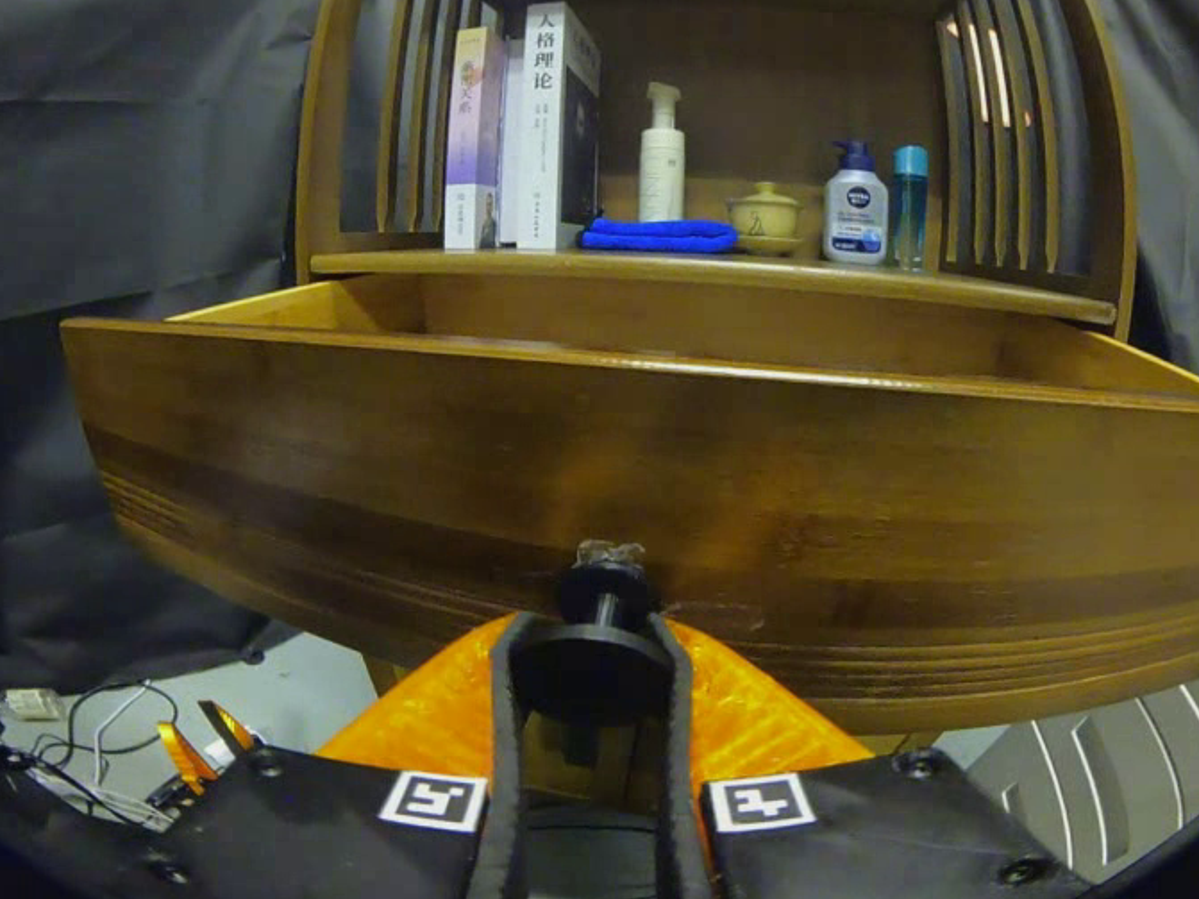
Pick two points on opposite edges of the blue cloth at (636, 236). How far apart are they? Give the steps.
True size ≈ 13.8 cm
Opposite edges: (581, 235), (738, 238)
Size in pixels = √((738 − 581)² + (238 − 235)²) = 157 px
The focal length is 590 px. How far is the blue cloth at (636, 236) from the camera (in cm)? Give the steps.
Depth = focal length × true size ÷ size in pixels = 590 × 13.8 ÷ 157 = 51.9 cm
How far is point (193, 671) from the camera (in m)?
0.85
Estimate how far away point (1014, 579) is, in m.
0.14
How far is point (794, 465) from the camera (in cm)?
14.0
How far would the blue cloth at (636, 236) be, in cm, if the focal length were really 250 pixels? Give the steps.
Depth = focal length × true size ÷ size in pixels = 250 × 13.8 ÷ 157 = 22.0 cm
